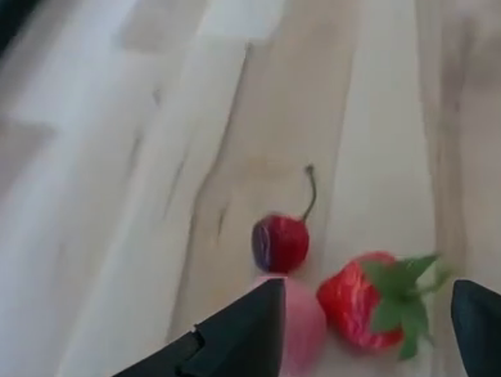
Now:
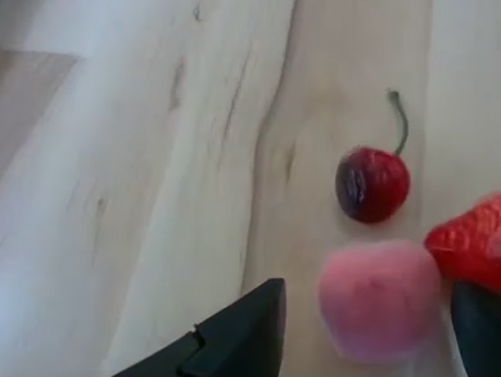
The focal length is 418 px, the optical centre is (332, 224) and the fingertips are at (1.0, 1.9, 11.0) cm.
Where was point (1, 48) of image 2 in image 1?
out of view
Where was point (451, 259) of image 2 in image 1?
[331, 306]
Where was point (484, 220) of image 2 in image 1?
[349, 276]
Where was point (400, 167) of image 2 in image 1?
[302, 231]
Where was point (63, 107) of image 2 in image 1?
[39, 168]
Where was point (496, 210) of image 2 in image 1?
[357, 267]
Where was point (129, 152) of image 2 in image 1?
[90, 208]
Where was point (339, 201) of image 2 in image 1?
[254, 256]
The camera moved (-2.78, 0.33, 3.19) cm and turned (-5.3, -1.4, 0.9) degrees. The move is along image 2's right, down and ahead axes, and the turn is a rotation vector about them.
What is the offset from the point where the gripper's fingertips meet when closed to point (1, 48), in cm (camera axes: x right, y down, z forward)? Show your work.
In image 1: out of view, so can't triangulate
Estimated depth: about 16.7 cm
Right of the camera: about -13.4 cm
Down from the camera: about -7.1 cm
From the fingertips = (right, down, depth) - fingertips = (-13.4, -7.1, 16.7) - (1.0, 1.9, 11.0) = (-14.4, -9.0, 5.7) cm
Would closing now pinch that exact spot? no
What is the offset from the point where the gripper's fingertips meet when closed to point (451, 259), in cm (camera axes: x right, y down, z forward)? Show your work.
In image 1: (331, 306)
Lens distortion: small
Corrected for the turn = (331, 306) rotated by (5.3, 1.4, -0.9) degrees = (342, 266)
Shift in x = 342 - 451 = -109 px
Pixels from centre = 342 - 332 = 10 px
Depth = (focal length * move right - pixels from centre * move ahead) / shift = (418 * (-2.78) - 10 * 3.19) / (-109) = (-1162.04 - 31.9) / (-109) = -1193.94 / (-109) = 11.0 cm
Right of the camera = (x - centre x) * depth / focal length = (451 - 332) * 11.0 / 418 = 3.1 cm
Down from the camera = (y - centre y) * depth / focal length = (259 - 224) * 11.0 / 418 = 0.9 cm
From the fingertips = (right, down, depth) - fingertips = (3.1, 0.9, 11.0) - (1.0, 1.9, 11.0) = (2.1, -1.0, 0.0) cm
Would closing now pinch that exact spot? maybe
